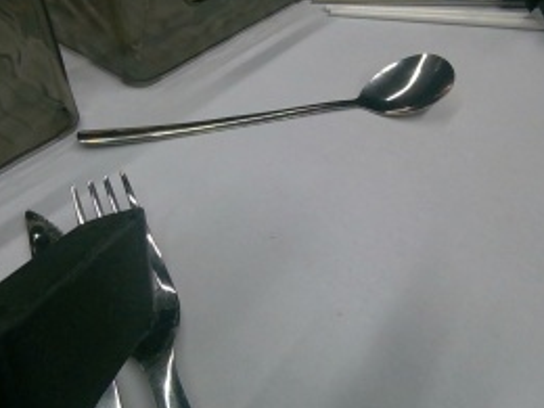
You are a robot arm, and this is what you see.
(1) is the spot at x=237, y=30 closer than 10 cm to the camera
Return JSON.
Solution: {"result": false}
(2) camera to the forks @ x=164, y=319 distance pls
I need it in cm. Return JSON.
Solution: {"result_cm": 15.3}
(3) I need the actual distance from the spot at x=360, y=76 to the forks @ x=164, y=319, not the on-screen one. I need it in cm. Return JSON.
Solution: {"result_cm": 17.1}
